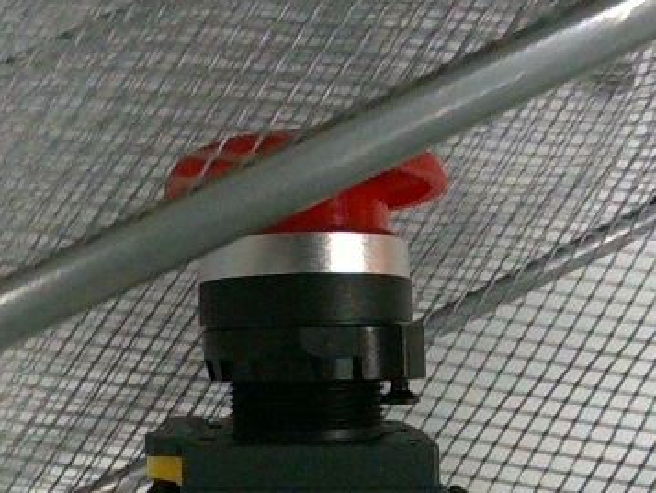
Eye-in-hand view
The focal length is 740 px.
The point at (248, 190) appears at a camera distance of 8cm.
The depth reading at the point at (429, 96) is 8cm.
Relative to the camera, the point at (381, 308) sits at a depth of 9cm.
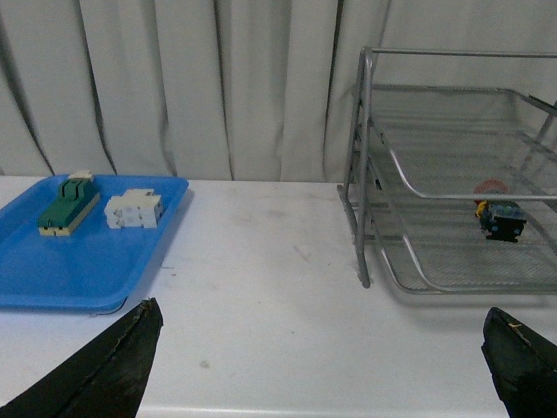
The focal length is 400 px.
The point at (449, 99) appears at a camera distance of 65cm.
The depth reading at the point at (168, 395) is 36cm.
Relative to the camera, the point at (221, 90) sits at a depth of 66cm.
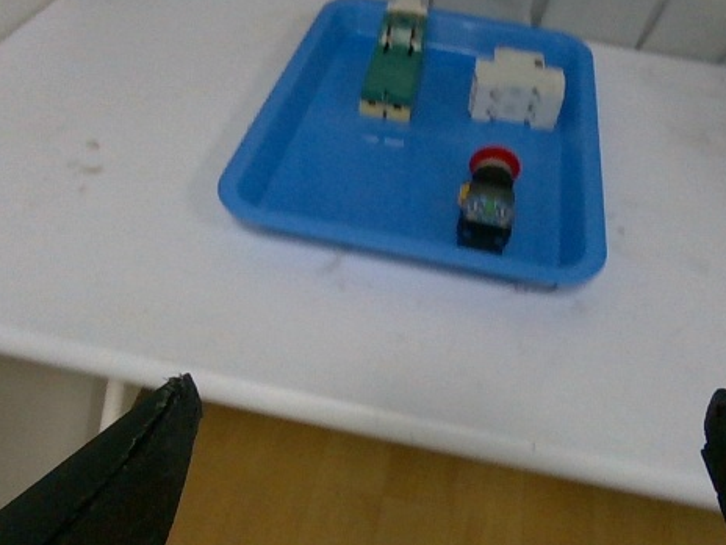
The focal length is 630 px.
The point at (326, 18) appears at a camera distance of 57cm.
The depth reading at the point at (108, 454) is 8cm.
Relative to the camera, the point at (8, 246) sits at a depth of 42cm.
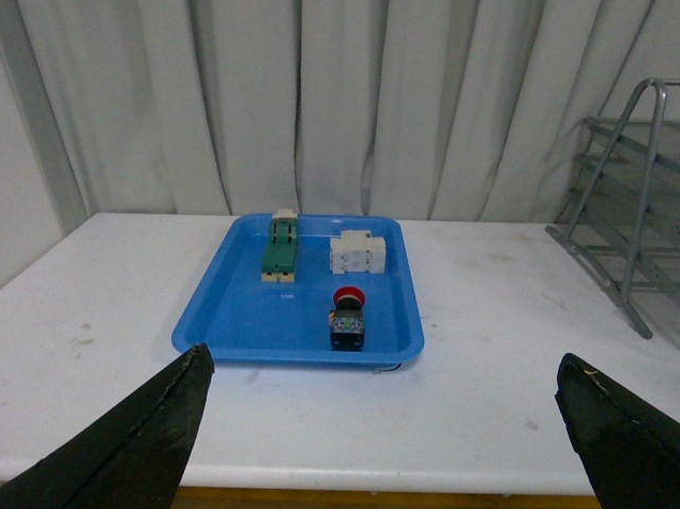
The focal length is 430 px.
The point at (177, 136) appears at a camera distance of 65cm.
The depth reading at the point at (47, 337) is 48cm.
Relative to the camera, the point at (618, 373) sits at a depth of 45cm.
